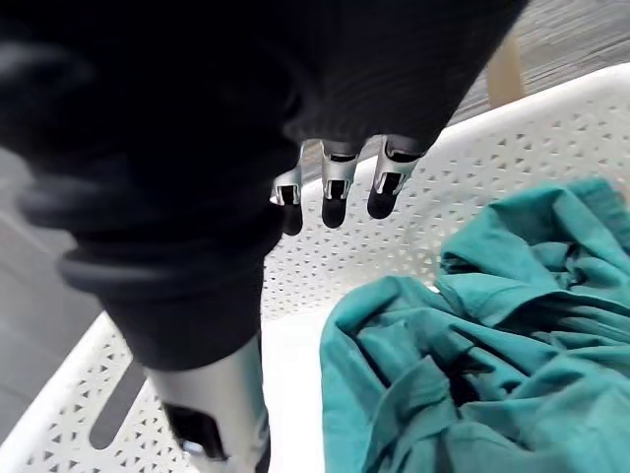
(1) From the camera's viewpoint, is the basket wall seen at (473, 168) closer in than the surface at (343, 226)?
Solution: Yes
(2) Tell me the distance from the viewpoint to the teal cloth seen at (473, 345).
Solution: 186 millimetres
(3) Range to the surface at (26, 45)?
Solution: 33 millimetres
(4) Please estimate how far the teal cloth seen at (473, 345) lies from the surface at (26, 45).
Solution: 221 millimetres
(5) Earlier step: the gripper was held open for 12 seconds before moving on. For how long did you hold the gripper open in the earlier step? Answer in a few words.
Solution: 12 seconds
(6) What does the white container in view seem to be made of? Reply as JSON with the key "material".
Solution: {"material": "plastic"}
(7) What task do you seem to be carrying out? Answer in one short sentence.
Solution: I seem to be reaching into a laundry basket to handle some fabric.
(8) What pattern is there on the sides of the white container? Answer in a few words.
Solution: Many small, roughly triangular holes
